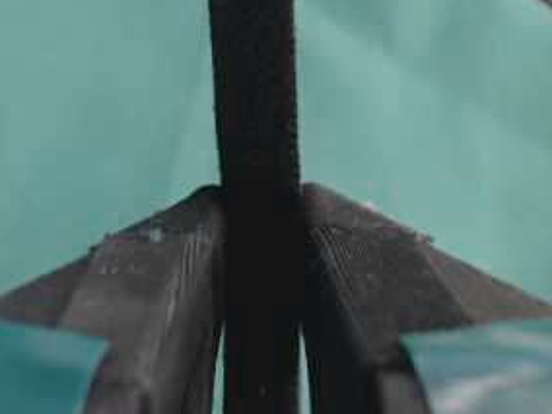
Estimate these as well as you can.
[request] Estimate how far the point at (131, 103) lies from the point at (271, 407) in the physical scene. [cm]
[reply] Roughly 35.9 centimetres in a straight line.
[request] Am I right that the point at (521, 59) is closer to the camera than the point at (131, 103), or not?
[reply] no
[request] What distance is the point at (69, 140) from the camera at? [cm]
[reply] Depth: 47.4 centimetres.
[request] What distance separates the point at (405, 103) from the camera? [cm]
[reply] About 62.8 centimetres from the camera.
